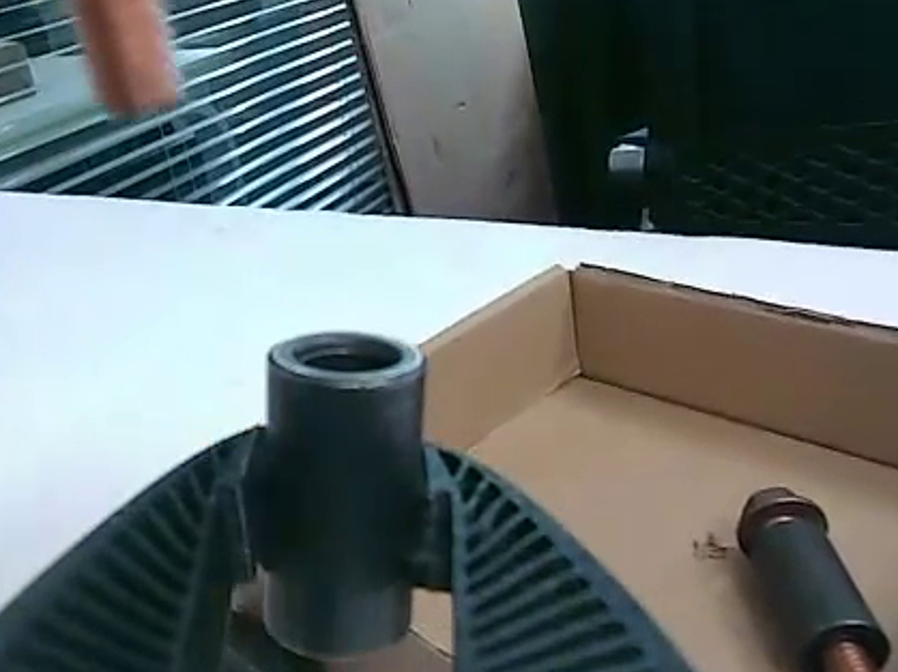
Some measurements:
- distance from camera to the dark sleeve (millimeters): 107
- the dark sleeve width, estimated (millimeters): 21
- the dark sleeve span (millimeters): 39
